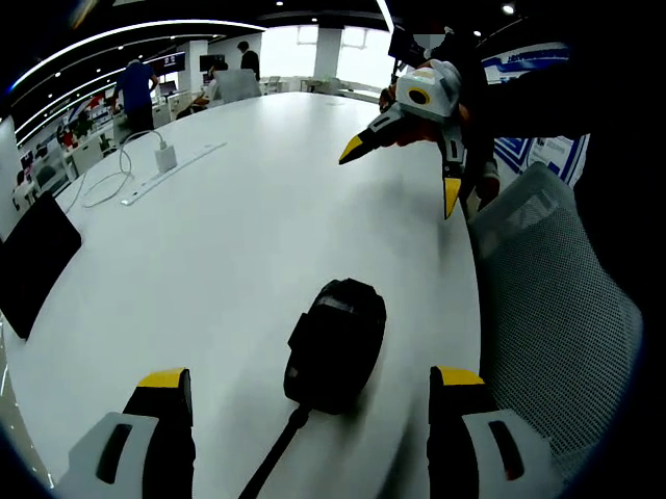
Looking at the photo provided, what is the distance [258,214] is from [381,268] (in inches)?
6.95

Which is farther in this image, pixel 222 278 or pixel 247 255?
pixel 247 255

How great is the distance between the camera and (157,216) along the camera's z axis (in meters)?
0.271

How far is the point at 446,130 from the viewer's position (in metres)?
0.214

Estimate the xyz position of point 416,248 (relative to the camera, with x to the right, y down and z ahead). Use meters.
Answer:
(0.130, -0.019, 0.282)

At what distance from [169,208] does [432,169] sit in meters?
0.609

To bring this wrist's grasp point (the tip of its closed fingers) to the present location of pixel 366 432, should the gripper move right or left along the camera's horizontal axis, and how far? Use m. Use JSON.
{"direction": "right", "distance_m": 0.033}

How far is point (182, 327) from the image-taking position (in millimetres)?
175

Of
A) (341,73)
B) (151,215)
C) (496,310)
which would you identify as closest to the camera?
(496,310)

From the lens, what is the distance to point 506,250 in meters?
0.244

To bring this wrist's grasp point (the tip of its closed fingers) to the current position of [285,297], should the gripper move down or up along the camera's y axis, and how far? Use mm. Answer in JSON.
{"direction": "up", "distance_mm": 25}

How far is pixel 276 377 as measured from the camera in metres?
0.162

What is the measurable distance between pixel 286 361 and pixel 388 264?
6.32 inches

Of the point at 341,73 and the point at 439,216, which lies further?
the point at 341,73

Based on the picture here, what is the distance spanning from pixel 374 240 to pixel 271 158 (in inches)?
11.48

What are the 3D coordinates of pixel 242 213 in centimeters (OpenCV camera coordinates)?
(-10.9, -6.9, 28.9)

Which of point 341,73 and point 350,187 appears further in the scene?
point 341,73

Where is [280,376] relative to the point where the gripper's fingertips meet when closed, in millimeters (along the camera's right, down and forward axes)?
(-37, 35, 47)

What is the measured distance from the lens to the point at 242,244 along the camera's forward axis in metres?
0.252

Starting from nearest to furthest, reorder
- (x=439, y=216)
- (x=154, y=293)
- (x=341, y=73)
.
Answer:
(x=154, y=293) → (x=439, y=216) → (x=341, y=73)

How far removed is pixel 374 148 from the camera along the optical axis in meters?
0.283

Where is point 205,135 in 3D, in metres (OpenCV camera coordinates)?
(-0.357, -0.393, 0.531)

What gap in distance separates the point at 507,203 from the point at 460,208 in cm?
11.8

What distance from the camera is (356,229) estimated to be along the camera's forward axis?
292mm

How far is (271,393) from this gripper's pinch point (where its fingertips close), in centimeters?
7.4

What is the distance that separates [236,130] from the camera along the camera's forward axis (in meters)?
0.557

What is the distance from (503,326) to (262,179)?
1.390ft
